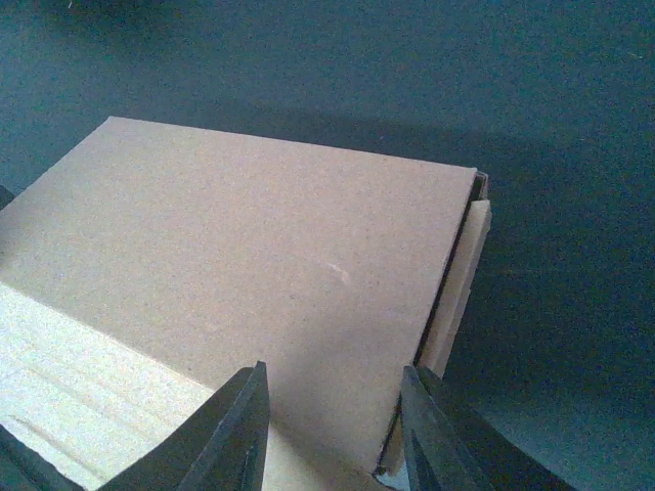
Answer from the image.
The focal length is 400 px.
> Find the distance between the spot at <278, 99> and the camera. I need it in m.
Roughly 0.220 m.
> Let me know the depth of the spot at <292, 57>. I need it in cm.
It's about 21.9 cm away.
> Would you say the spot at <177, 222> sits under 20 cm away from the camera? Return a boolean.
True
